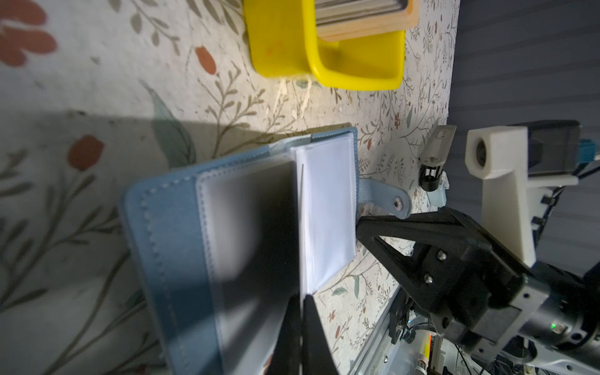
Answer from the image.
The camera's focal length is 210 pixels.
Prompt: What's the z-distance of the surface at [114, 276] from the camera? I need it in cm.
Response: 6.7 cm.

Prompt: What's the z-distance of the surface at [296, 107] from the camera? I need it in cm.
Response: 12.0 cm.

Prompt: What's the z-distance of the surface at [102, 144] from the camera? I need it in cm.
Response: 6.1 cm.

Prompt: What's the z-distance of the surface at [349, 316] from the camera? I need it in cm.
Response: 21.5 cm.

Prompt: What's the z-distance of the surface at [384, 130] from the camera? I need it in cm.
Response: 22.4 cm.

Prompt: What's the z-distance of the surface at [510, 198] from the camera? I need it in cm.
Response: 13.4 cm.

